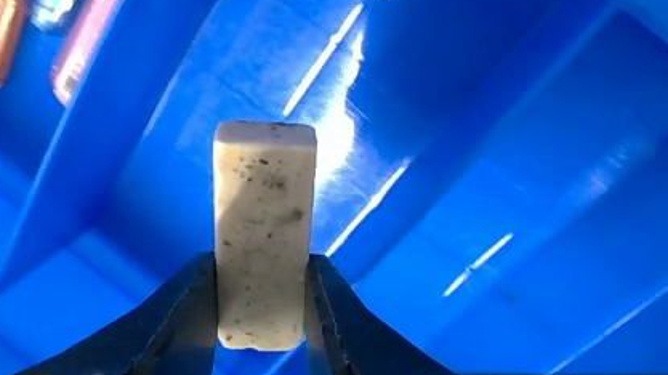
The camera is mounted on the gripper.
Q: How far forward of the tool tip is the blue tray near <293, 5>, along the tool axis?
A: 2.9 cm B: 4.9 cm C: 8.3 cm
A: C: 8.3 cm
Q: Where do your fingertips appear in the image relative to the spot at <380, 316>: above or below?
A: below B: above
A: B: above
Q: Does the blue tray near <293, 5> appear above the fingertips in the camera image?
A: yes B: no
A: A: yes
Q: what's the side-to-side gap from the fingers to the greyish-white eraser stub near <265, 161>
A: Right by 0.2 cm.
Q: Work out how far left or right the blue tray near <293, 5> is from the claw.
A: Right by 0.8 cm.
